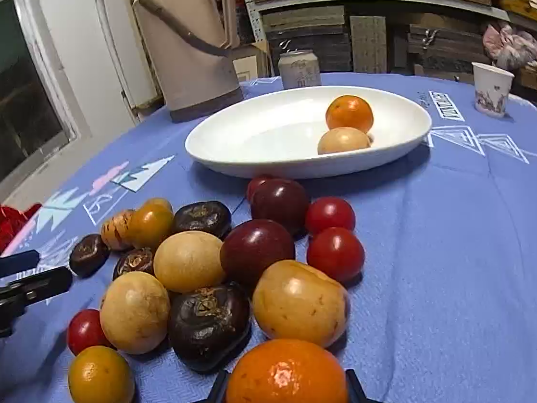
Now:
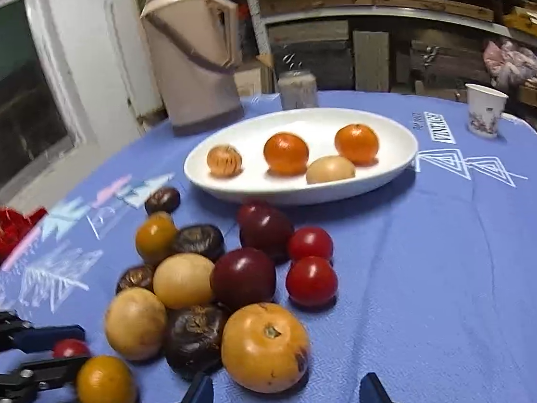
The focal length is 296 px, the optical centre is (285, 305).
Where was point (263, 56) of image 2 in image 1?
[259, 43]
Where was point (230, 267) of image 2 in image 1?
[243, 240]
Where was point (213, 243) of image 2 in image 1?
[220, 219]
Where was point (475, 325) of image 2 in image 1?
[510, 301]
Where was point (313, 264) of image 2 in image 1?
[336, 236]
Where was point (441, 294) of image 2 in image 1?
[472, 268]
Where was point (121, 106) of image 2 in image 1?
[116, 98]
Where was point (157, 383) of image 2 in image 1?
[163, 378]
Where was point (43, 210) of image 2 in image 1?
[39, 205]
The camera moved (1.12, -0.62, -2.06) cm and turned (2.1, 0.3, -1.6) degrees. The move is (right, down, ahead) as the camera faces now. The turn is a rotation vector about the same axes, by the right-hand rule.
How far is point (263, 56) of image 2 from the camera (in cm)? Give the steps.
Match in image 1: (259, 43)
Lens distortion: too large to triangulate
Depth by eye: about 105.5 cm
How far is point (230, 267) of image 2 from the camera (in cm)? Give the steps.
Match in image 1: (243, 240)
Lens distortion: small
With the camera's turn undone = (243, 240) rotated by (-2.1, -0.3, 1.6) degrees = (243, 250)
Disparity in y = 250 - 267 = -17 px
Pixels from centre = 250 - 305 = -55 px
Depth = (focal length * move down - pixels from centre * move ahead) / disparity = (296 * (-0.62) - (-55) * (-2.06)) / (-17) = (-183.52 - 113.3) / (-17) = -296.82 / (-17) = 17.5 cm
